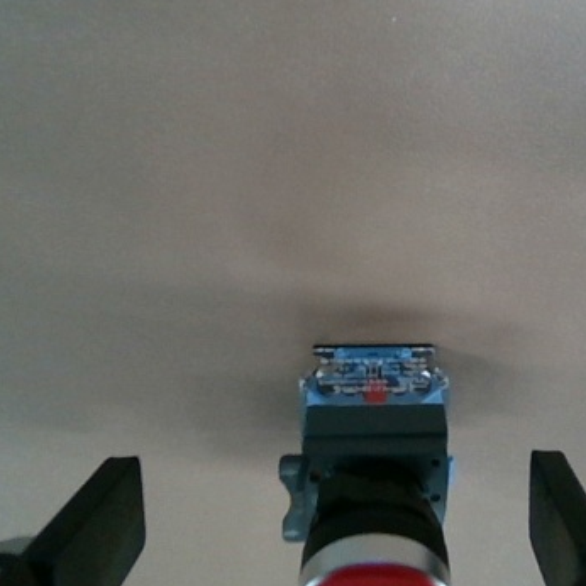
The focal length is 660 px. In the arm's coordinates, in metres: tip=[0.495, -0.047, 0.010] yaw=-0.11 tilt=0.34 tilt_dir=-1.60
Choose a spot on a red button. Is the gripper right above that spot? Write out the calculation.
Red button: at (371, 485)
Going straight down, the gripper lands at: (341, 409)
Offset right in the picture ≈ 0.008 m
Offset up in the picture ≈ 0.018 m (measured parallel to the ground, though from here the point appears below the landing spot)
Picture right, in the arm's axes = (cos(yaw), sin(yaw)) = (cos(-0.11), sin(-0.11)) = (0.994, -0.110)
Picture up, in the arm's axes = (-sin(yaw), cos(yaw)) = (0.110, 0.994)
Move = offset right · picture right + offset up · picture up = 0.008 · (0.994, -0.110) + 0.018 · (0.110, 0.994) = (0.010, 0.017) m
New position = tip + move = (0.495, -0.047) + (0.010, 0.017) = (0.505, -0.030) m
Distance to move = √(0.010² + 0.017²) = 0.01972 m
Lined up (within 0.02 m)? 0.01972 < 0.02, so yes
